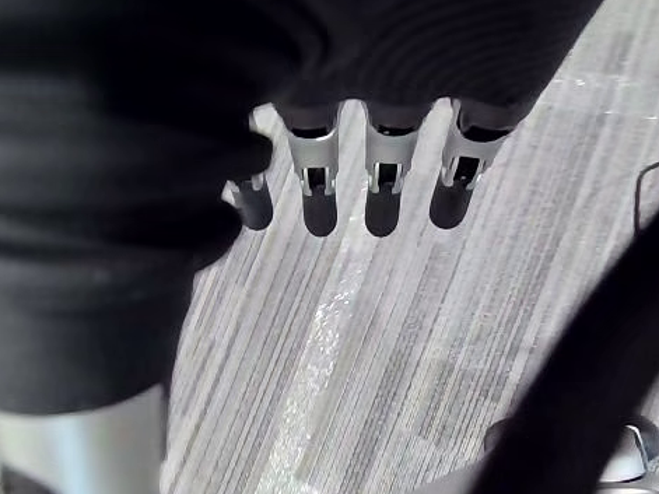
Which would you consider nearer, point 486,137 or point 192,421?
point 486,137

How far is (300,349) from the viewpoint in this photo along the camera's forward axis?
0.615 m

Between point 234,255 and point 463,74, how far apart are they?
0.630 m

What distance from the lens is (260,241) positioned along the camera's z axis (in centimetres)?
67.9

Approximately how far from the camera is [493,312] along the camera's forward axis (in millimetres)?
556

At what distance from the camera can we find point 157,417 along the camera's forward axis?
0.212 ft

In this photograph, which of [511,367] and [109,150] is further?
[511,367]

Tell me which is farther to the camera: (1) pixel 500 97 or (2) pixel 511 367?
(2) pixel 511 367

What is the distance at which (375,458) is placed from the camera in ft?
1.783

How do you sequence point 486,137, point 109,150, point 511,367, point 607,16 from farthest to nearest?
point 607,16
point 511,367
point 486,137
point 109,150

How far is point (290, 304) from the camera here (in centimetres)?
63.8

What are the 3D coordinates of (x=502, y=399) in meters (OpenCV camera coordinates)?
(0.221, 0.195, 0.525)

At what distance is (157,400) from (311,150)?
102mm

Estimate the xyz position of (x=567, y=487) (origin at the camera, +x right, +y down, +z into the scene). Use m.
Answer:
(0.039, 0.039, 0.065)

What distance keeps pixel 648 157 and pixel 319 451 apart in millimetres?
573

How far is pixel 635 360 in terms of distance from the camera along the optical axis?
0.076 metres

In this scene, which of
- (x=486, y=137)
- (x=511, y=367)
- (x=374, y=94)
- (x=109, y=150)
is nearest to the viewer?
(x=109, y=150)

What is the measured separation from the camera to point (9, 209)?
0.048m

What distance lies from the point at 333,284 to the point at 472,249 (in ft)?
0.655

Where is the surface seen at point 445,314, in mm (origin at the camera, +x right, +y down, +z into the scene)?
(158, 92, 573)

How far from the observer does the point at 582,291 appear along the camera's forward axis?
53.4 centimetres

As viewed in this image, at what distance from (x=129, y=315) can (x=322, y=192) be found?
0.396 ft

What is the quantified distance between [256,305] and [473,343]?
0.323 metres
